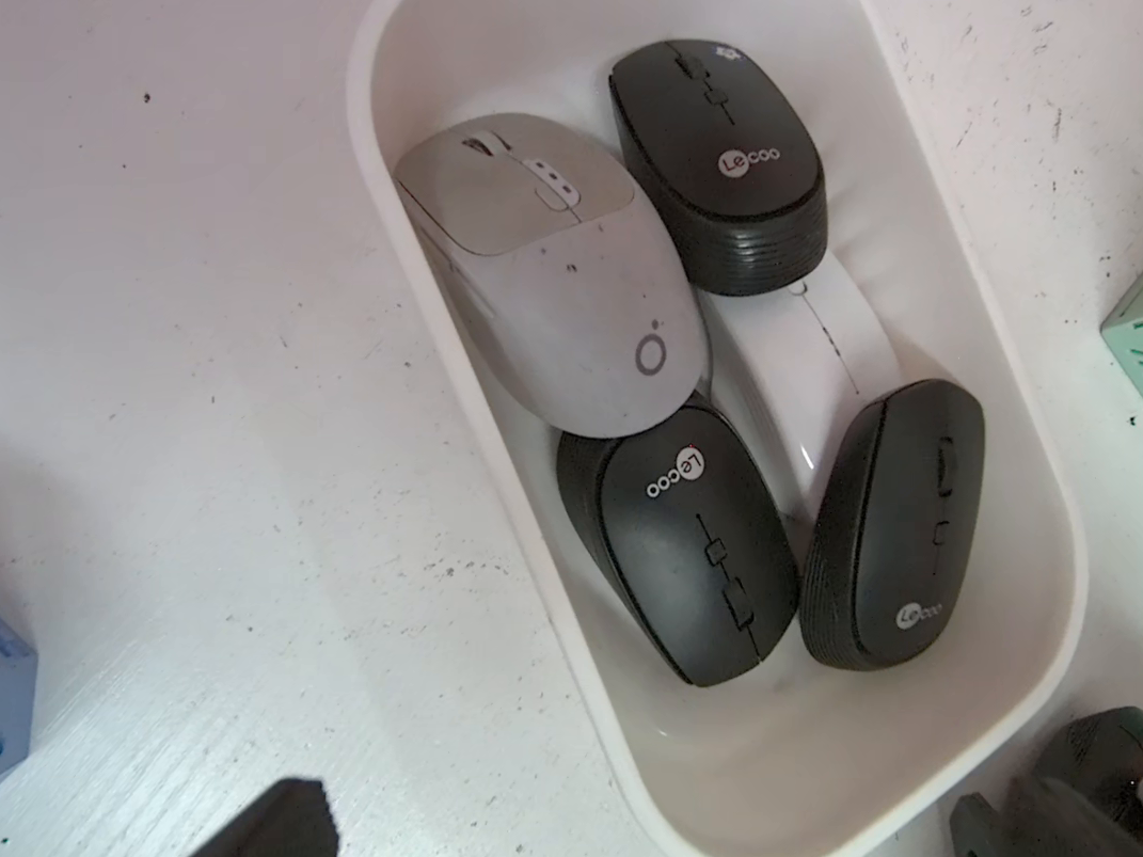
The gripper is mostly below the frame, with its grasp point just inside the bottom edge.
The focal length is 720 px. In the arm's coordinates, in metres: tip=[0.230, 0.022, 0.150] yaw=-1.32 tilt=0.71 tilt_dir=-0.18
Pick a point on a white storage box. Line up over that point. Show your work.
White storage box: at (483, 47)
Spot straight below the gripper: (511, 663)
Error right in the picture ≈ -0.019 m
Error up in the picture ≈ 0.177 m
Picture right, in the arm's axes = (cos(yaw), sin(yaw)) = (cos(-1.32), sin(-1.32)) = (0.248, -0.969)
Picture up, in the arm's axes = (-sin(yaw), cos(yaw)) = (0.969, 0.248)
Move = error right × picture right + error up × picture up = -0.019 × (0.248, -0.969) + 0.177 × (0.969, 0.248) = (0.167, 0.062) m
Goal = tip + move = (0.230, 0.022) + (0.167, 0.062) = (0.397, 0.084) m
Length of the move = √(0.167² + 0.062²) = 0.178 m
Already lined up (within 0.02 m)? 0.178 ≥ 0.02, so no
